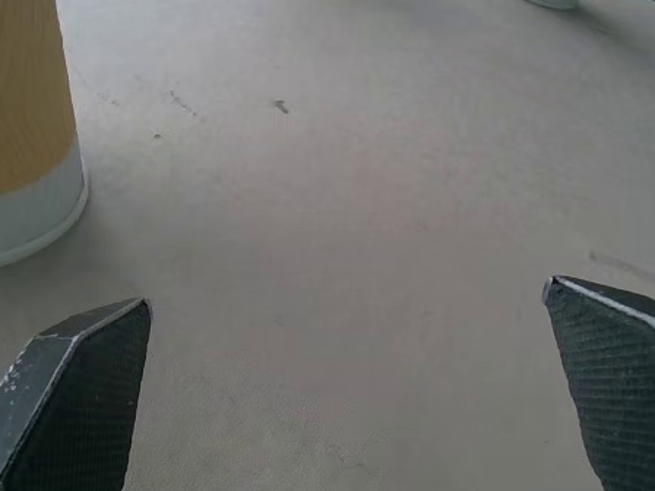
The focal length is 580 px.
What is the distance between the camera and point (614, 249)? (Unit: cm) Roughly is fine. 22 cm
What is the distance between the camera and point (426, 236)? (Unit: cm) Roughly is fine. 19 cm
What is the distance between the camera and point (585, 145)? (Unit: cm) Roughly is fine. 27 cm
